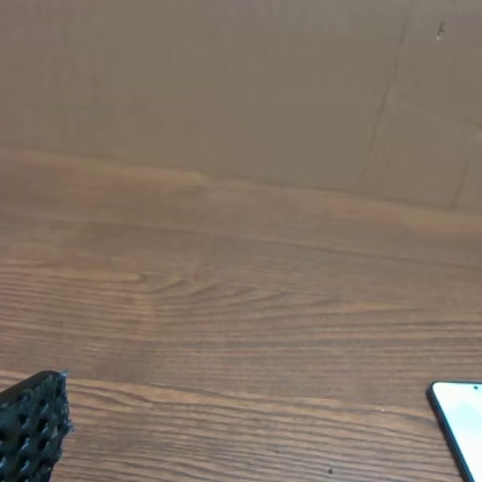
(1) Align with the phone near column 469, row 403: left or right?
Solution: Confirmed: right.
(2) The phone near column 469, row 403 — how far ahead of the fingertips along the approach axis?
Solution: 15.9 cm along the approach axis.
